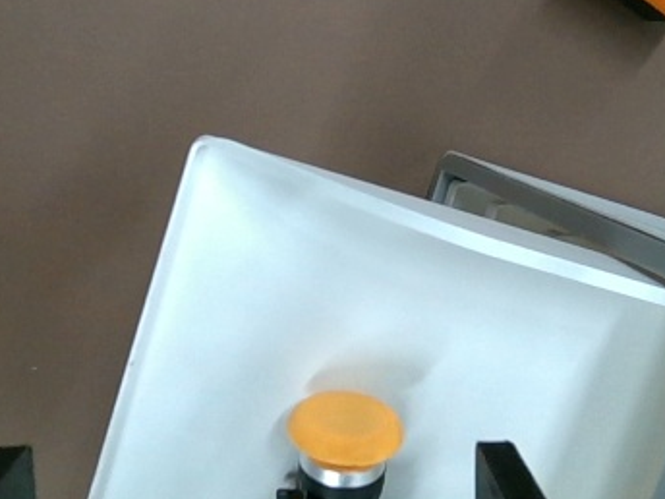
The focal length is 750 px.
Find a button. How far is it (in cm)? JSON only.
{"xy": [345, 428], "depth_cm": 25.0}
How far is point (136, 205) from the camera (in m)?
0.470
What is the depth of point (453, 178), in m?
0.457
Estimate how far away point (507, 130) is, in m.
0.484
